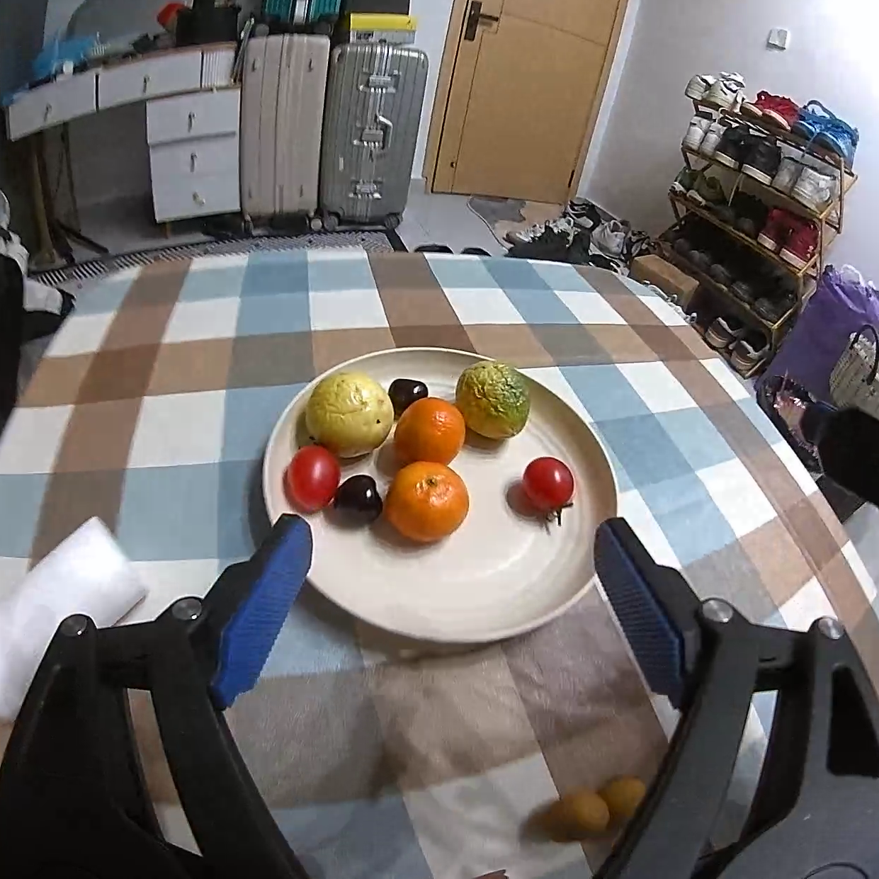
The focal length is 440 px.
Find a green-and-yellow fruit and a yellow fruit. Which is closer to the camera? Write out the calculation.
Green-and-yellow fruit: at (493, 399), depth: about 29.0 cm
Yellow fruit: at (349, 414), depth: about 25.3 cm
Comparison: 25.3 < 29.0
Answer: yellow fruit
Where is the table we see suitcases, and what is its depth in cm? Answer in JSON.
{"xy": [333, 129], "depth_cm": 145.7}
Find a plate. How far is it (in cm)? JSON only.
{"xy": [464, 596], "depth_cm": 22.7}
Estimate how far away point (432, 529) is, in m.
0.232
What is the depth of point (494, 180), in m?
2.357
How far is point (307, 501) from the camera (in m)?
0.237
